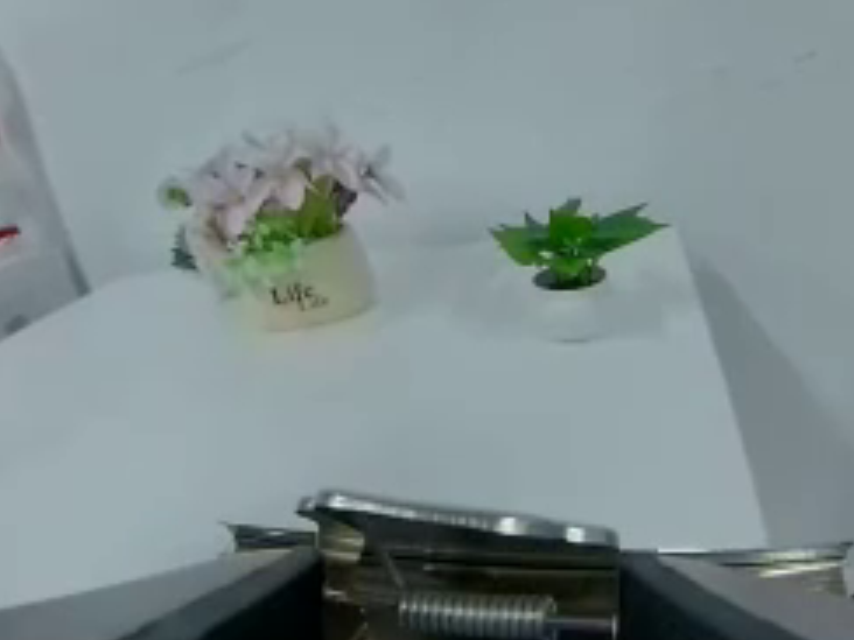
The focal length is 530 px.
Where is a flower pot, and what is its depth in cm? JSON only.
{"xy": [330, 285], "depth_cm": 47.0}
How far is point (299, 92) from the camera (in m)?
0.685
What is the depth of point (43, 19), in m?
0.752
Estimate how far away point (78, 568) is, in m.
0.229
